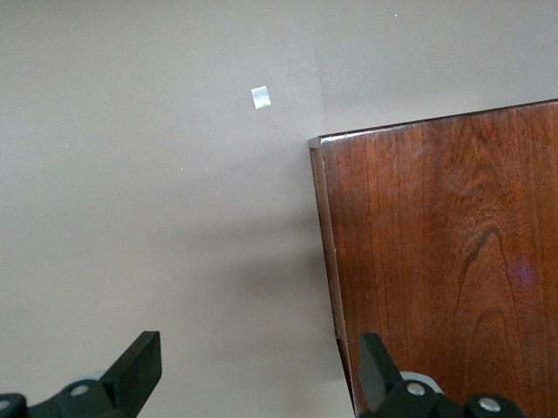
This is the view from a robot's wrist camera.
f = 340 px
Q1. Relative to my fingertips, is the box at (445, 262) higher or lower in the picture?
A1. Higher.

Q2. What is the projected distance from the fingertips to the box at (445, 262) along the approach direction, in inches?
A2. Approximately 6.9 in.

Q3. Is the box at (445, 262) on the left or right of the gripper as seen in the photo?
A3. Right.

